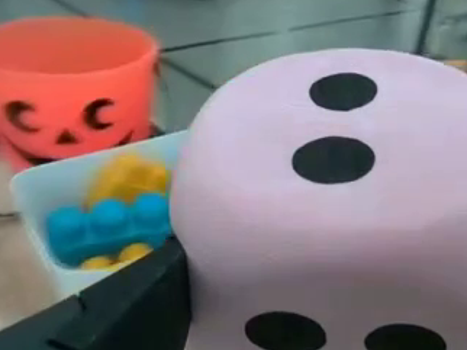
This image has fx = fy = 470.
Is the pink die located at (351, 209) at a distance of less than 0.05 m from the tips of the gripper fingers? Yes.
